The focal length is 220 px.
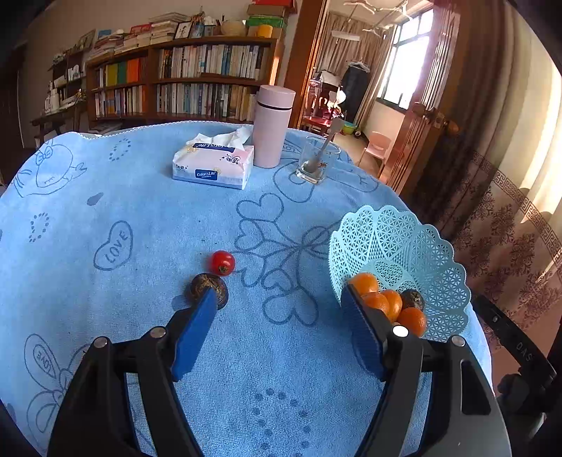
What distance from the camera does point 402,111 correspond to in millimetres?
2489

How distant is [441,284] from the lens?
0.240 meters

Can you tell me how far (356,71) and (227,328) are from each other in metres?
4.886

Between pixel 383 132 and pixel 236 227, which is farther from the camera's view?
pixel 383 132

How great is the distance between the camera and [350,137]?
375.2 cm

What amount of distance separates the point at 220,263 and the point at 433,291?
28.8 centimetres

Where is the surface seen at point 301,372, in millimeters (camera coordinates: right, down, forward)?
(21, 133, 173)

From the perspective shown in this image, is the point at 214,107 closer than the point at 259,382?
No

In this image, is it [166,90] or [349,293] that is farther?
[166,90]

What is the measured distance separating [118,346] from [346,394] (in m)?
0.198

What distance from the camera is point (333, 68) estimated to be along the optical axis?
3728mm

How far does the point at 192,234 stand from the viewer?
26.3 centimetres

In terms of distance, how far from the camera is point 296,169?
414 millimetres

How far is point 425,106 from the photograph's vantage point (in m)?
0.529

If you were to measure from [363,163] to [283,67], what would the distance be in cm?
206.7

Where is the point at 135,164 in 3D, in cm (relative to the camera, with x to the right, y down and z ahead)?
(-27.8, -13.0, 33.7)

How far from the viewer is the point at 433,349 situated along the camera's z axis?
6.0cm

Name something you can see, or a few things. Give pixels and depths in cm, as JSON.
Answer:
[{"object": "tissue pack", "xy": [213, 164], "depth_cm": 31.4}, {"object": "blue tablecloth", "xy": [116, 244], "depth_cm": 22.1}]
